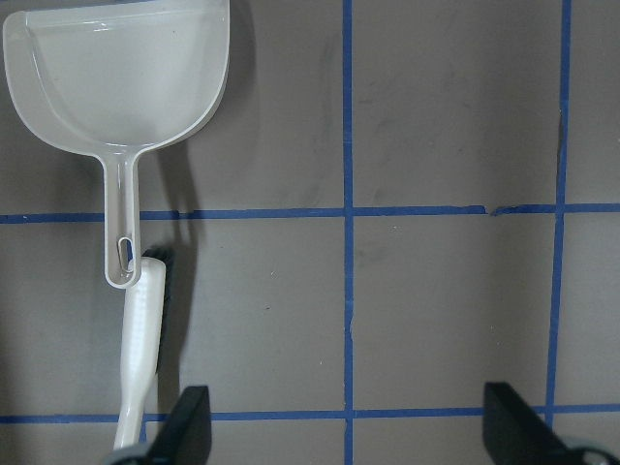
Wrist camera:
Operator: Which side would I find the dustpan at (x=114, y=81) on relative to my fingers, left or right? Reply in plain English.
Robot: Left, judging by the image.
Operator: Along the gripper's pointing direction, how far is the fingertip plane from the dustpan at (x=114, y=81)? Reply in plain English.
Robot: I'd say 33.8 cm.
Operator: Which direction, up or down in its own view, must the hand go to point right at the dustpan at (x=114, y=81)? Reply in plain English.
Robot: Shift up, then it points at the dustpan at (x=114, y=81).
